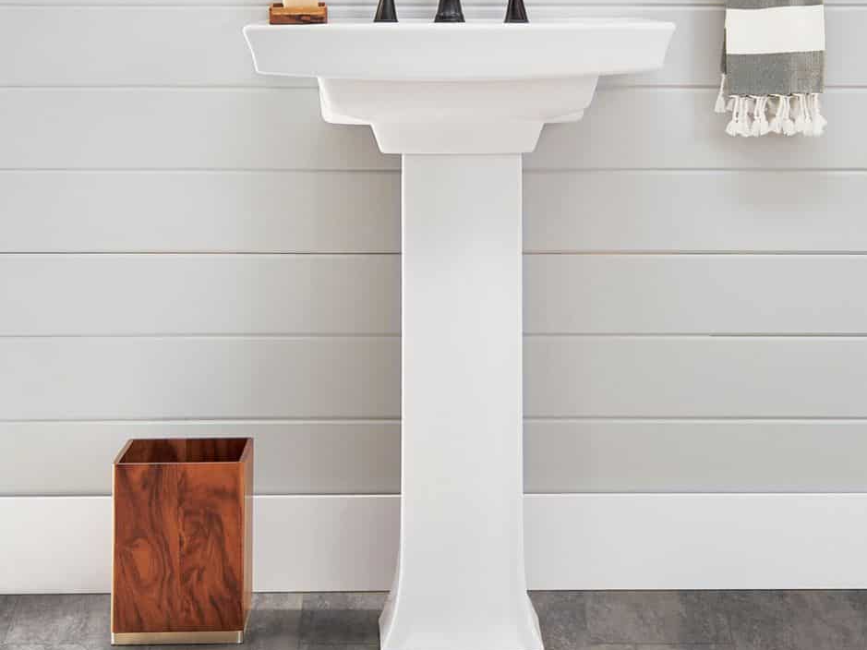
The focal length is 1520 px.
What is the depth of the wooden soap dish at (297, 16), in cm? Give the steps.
Opposite edges: (267, 14), (327, 14)
Real span ≈ 10.2 cm
Apparent span = 327 − 267 = 60 px
Depth = focal length × real span ÷ apparent span = 1520 × 10.2 ÷ 60 = 258.4 cm
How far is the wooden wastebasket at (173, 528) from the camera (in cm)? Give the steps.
Opposite edges: (180, 438), (180, 643)
Real span ≈ 33.8 cm
Apparent span = 643 − 438 = 205 px
Depth = focal length × real span ÷ apparent span = 1520 × 33.8 ÷ 205 = 250.6 cm
